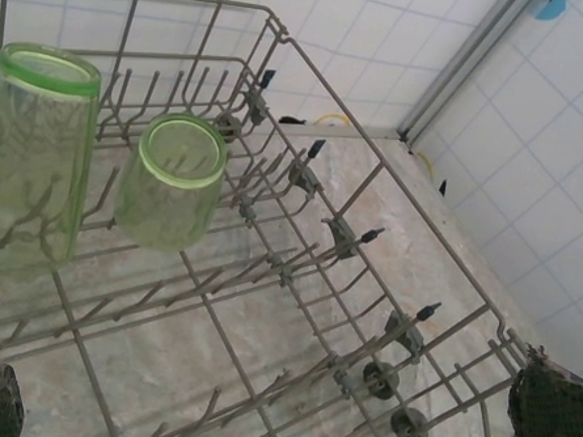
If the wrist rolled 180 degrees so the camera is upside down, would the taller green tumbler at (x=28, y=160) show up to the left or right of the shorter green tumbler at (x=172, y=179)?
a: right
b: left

a

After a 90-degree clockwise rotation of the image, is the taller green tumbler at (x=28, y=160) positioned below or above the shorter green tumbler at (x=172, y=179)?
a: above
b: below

a

